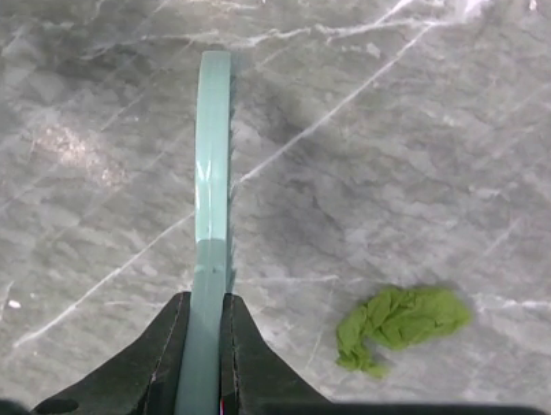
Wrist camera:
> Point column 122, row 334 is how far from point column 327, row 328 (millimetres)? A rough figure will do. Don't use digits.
one hundred thirty-six millimetres
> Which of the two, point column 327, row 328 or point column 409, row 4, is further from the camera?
point column 327, row 328
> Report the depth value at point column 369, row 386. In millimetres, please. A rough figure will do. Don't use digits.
three hundred fifty-seven millimetres
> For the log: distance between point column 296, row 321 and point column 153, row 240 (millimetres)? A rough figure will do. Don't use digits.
one hundred five millimetres
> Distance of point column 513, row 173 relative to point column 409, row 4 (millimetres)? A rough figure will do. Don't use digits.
one hundred twelve millimetres
